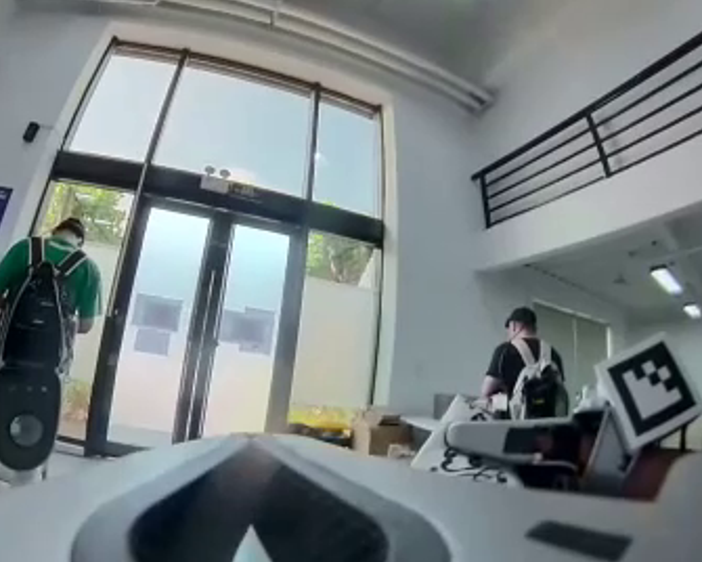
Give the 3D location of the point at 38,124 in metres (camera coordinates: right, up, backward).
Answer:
(-2.684, 1.483, -1.751)

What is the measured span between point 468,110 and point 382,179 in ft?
6.490

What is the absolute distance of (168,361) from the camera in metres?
2.368

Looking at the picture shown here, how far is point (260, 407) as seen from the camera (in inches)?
106.68

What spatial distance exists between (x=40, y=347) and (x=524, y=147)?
4777 mm

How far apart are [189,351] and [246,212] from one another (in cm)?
144.8

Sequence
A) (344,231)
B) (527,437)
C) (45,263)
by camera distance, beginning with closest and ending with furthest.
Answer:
(527,437), (45,263), (344,231)

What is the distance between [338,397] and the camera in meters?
3.085

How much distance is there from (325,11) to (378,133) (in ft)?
6.140

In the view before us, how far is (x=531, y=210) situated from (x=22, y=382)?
4.424m

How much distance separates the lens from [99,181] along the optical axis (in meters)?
2.263

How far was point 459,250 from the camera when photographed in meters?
3.888

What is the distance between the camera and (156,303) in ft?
7.876

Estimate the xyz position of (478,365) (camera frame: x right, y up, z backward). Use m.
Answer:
(1.508, -0.964, -3.704)

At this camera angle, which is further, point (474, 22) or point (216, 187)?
point (474, 22)

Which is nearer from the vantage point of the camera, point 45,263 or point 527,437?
point 527,437

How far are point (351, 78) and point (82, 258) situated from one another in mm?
3805

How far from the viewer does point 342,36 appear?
3.356 m

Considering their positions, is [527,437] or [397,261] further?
[397,261]

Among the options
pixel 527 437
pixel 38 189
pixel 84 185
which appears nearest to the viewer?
pixel 527 437

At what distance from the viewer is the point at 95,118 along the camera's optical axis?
2366mm

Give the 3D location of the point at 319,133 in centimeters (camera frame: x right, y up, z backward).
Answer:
(-31.2, 179.3, -365.3)

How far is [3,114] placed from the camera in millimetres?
1588
